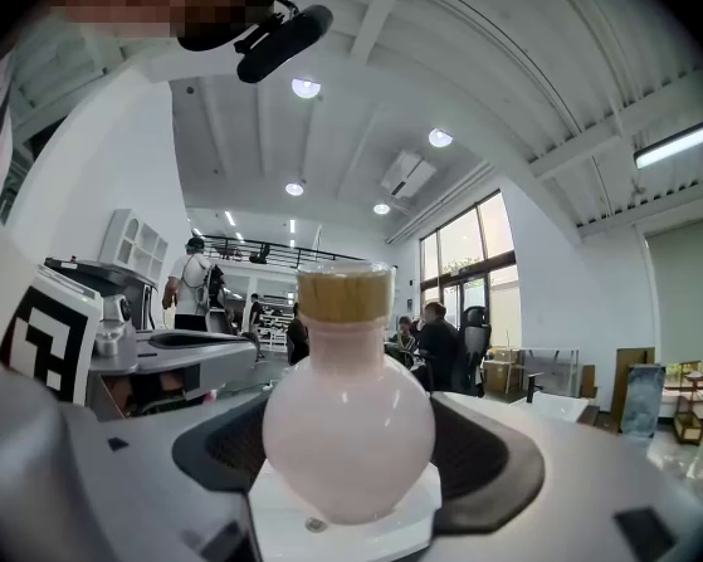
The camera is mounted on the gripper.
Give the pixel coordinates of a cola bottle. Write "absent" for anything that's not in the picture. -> absent
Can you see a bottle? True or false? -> true
